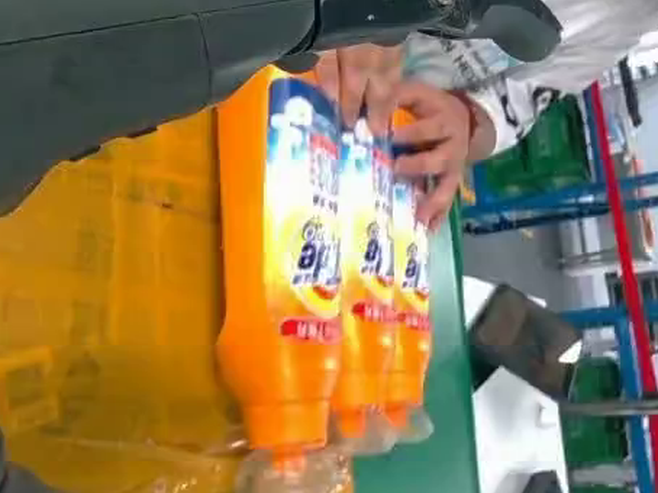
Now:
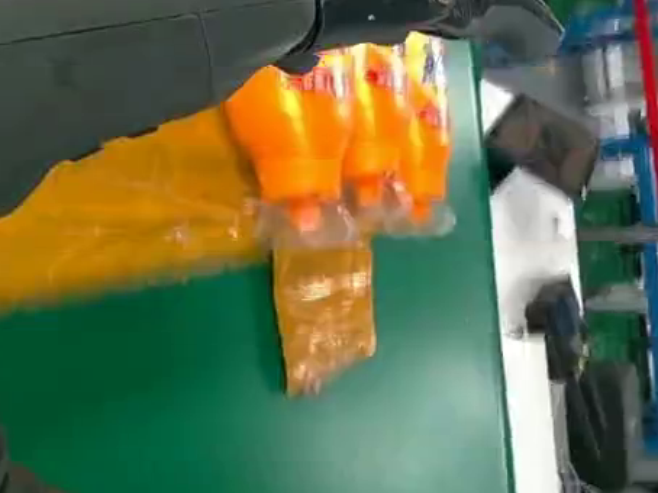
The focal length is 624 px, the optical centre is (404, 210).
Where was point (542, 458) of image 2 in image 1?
out of view
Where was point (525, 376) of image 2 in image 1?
out of view
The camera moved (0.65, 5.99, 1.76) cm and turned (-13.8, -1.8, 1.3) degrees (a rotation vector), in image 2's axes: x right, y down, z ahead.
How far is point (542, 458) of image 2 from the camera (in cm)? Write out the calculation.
In image 1: out of view, so can't triangulate
Depth ~ 88.0 cm
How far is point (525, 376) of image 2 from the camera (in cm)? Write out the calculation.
In image 1: out of view, so can't triangulate
Depth ~ 88.0 cm
